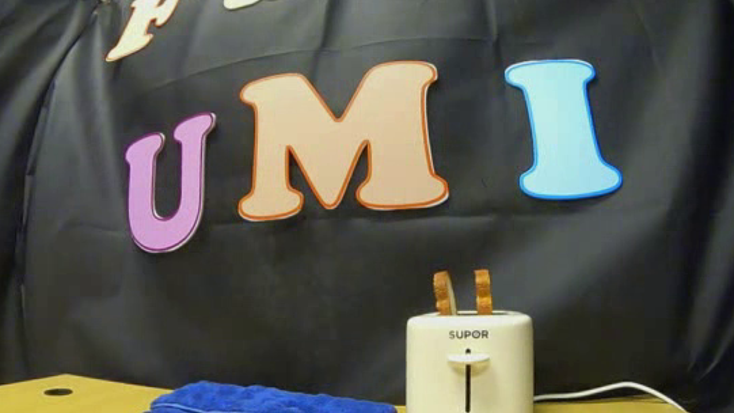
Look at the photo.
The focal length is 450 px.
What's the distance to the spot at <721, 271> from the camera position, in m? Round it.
0.49 metres or so.
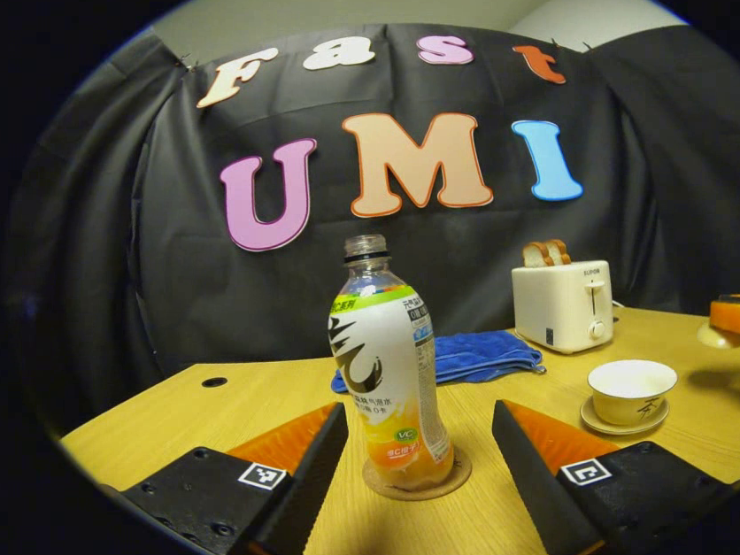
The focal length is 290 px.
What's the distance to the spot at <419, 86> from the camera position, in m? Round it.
0.64 metres or so.
